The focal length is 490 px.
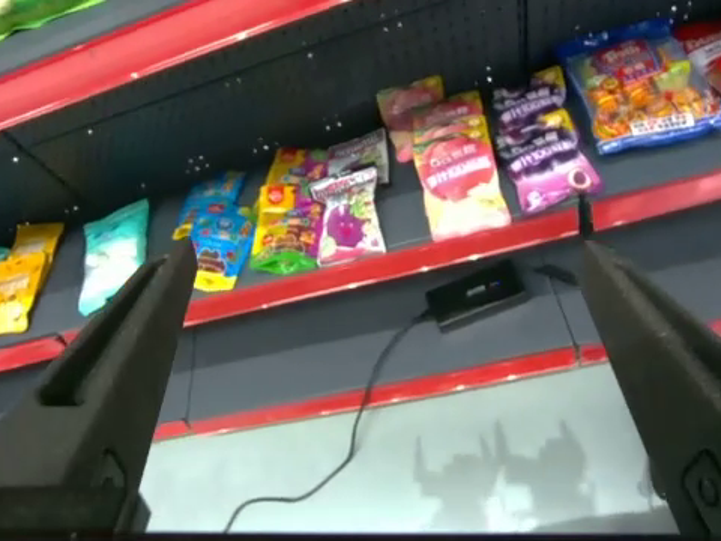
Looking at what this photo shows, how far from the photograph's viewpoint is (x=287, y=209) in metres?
0.803

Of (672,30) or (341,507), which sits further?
(341,507)

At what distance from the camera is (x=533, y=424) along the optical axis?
1016 mm

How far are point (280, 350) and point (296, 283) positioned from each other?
41.7 centimetres

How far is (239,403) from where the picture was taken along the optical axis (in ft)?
3.564

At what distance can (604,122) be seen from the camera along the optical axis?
69.6cm

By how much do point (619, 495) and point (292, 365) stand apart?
689mm

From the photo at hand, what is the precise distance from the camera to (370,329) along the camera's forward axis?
1.093 meters

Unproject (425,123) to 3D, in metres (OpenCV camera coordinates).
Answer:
(0.105, -0.234, 0.805)

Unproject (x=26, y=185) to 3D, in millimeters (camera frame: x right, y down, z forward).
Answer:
(-627, -159, 926)

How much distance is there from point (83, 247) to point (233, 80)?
44.5 cm

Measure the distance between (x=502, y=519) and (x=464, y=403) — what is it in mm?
229

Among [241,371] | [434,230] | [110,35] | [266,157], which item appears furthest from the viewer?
[241,371]

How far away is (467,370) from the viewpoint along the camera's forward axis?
1004 mm

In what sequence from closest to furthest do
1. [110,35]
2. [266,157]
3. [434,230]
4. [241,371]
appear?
[110,35], [434,230], [266,157], [241,371]

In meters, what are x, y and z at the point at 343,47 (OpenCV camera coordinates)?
(-0.026, -0.342, 0.771)

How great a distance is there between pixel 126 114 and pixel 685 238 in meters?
1.083

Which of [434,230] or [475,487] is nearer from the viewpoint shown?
[434,230]

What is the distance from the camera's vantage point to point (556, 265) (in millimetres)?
1059

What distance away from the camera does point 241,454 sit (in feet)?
3.714

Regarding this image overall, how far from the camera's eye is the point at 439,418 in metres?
1.066

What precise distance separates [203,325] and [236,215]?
1.549ft

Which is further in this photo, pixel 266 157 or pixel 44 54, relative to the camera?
pixel 266 157
